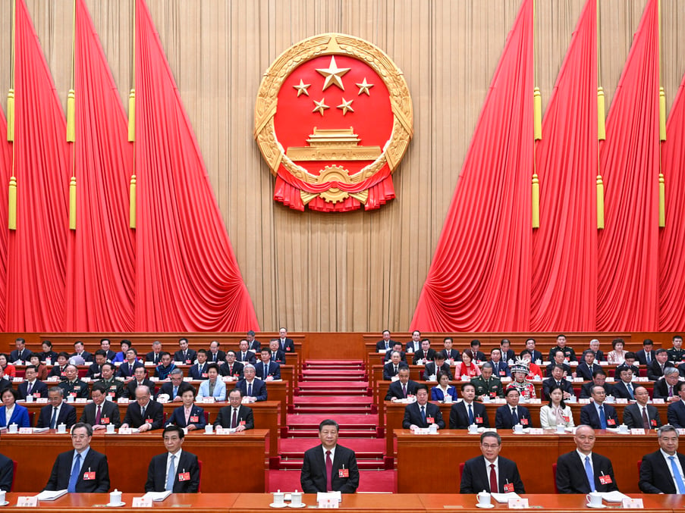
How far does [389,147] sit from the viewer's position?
12.1 meters

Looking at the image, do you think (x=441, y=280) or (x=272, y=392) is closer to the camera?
(x=272, y=392)

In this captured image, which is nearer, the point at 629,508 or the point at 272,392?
the point at 629,508

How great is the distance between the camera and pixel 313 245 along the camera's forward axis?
1230 cm

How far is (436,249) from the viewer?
12083 millimetres

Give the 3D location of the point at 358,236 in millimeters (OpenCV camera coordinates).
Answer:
(276, -342, 12313)

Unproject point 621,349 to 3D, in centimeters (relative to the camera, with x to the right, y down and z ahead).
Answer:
(367, 123, 941)

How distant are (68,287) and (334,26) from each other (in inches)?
250

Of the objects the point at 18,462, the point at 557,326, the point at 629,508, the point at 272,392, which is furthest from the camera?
the point at 557,326

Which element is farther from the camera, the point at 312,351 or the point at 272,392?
the point at 312,351

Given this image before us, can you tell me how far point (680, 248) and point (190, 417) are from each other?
890 centimetres

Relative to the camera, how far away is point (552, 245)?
11857 mm

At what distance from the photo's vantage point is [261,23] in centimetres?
1232

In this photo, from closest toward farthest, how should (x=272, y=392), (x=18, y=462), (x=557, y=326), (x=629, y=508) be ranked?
(x=629, y=508) → (x=18, y=462) → (x=272, y=392) → (x=557, y=326)

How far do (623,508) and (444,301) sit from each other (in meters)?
8.16

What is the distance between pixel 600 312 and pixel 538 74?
4.15 metres

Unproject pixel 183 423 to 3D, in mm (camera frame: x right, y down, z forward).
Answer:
(-1449, 1525, 6424)

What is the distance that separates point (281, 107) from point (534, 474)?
833 cm

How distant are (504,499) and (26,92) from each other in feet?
36.4

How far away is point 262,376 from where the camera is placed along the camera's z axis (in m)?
8.75

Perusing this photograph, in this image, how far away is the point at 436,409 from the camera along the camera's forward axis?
21.4 ft

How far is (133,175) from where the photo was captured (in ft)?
39.2

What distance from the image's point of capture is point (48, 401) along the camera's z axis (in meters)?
6.70
